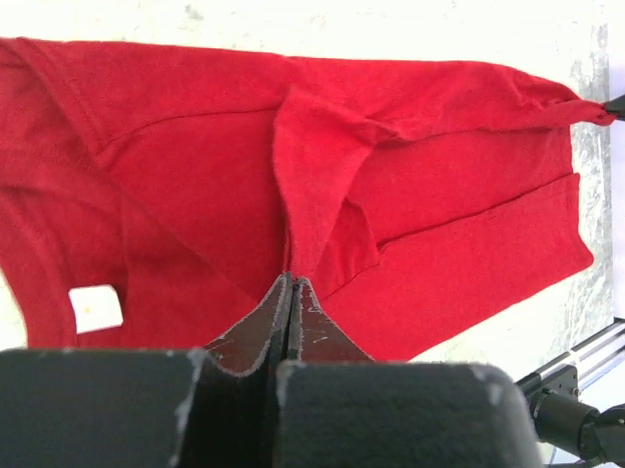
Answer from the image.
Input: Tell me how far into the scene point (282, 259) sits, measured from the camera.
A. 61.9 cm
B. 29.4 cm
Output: B. 29.4 cm
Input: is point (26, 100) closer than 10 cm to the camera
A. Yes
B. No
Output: B. No
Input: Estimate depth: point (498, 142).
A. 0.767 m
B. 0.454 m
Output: B. 0.454 m
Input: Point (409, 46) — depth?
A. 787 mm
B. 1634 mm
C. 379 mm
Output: C. 379 mm
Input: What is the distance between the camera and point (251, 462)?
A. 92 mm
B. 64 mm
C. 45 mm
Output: B. 64 mm
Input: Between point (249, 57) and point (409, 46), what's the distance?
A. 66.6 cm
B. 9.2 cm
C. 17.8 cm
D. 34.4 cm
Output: C. 17.8 cm
